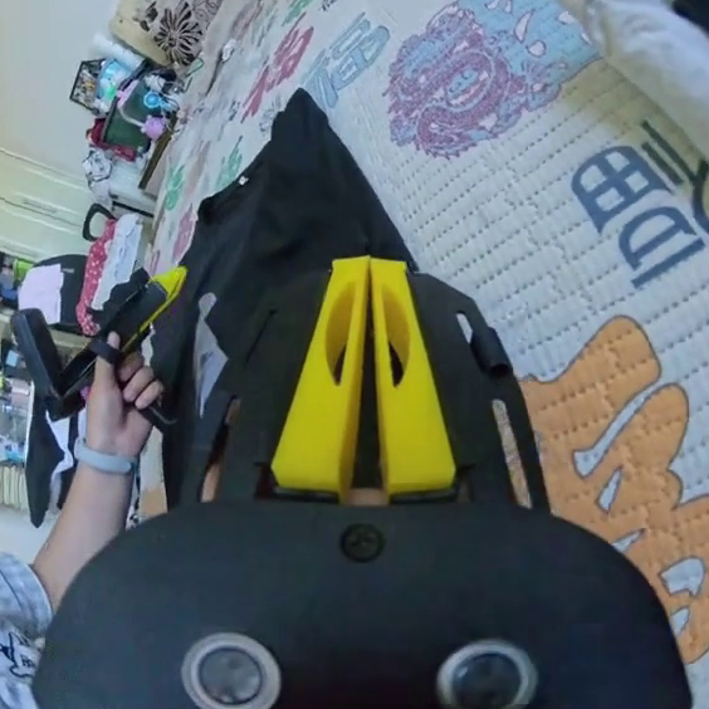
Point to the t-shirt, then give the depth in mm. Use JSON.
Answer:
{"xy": [292, 199], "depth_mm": 296}

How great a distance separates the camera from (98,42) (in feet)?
3.543

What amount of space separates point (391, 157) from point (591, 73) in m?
0.142

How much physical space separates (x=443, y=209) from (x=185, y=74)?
171.3 centimetres

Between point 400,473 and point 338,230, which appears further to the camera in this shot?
point 338,230

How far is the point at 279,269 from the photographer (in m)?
0.296

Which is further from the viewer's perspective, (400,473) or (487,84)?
(487,84)

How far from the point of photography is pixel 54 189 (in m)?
1.827

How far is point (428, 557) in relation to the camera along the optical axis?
0.051 metres

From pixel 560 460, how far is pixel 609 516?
0.031 metres

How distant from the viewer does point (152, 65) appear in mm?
1241

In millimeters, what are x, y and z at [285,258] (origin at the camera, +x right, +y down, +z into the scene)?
(-59, -80, 291)

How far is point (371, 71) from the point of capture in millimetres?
251

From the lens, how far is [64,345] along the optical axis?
183.0 centimetres

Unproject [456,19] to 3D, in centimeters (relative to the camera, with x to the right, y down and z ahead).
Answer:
(8.1, -25.1, 18.3)

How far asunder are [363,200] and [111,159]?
2.148 metres

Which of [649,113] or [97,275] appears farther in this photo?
[97,275]

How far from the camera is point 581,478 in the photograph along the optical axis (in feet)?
0.407
